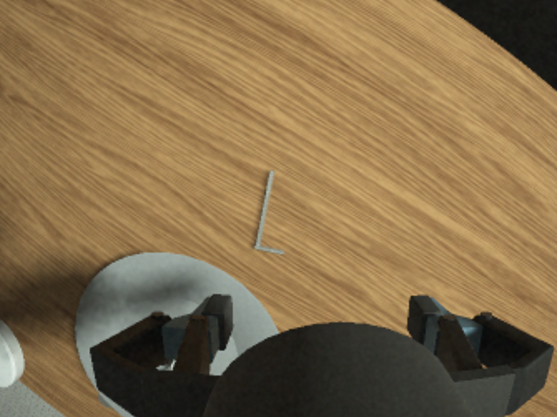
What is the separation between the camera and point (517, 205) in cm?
31.8

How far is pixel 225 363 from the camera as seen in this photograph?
35.4cm

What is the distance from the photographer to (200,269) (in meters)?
0.331

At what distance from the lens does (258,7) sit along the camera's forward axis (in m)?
0.309

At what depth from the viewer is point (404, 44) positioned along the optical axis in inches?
12.02

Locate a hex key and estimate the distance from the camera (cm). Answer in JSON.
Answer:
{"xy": [263, 218], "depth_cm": 33.1}

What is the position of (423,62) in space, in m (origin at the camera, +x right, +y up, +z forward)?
(0.119, 0.119, 0.306)

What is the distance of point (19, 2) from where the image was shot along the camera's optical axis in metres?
0.322

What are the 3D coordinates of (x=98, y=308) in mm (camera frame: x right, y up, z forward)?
(-166, -94, 348)

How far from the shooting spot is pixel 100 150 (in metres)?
0.337

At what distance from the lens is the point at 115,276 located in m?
0.339
